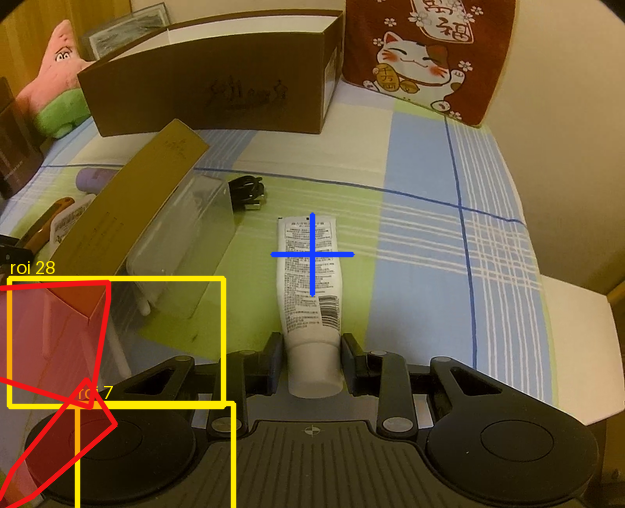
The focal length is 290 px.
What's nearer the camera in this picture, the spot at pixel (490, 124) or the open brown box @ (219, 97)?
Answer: the open brown box @ (219, 97)
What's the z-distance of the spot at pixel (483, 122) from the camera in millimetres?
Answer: 346mm
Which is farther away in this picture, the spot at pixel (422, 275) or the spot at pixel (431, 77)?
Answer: the spot at pixel (431, 77)
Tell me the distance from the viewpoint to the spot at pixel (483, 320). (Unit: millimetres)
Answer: 181mm
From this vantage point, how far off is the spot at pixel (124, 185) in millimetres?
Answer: 138mm
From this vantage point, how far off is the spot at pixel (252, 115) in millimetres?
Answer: 287mm
